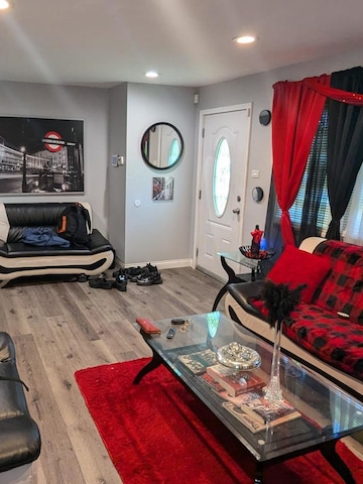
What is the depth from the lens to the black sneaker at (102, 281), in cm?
473.0
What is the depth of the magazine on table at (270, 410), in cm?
189.6
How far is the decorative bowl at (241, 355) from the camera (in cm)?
227.7
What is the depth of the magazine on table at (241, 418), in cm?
185.2
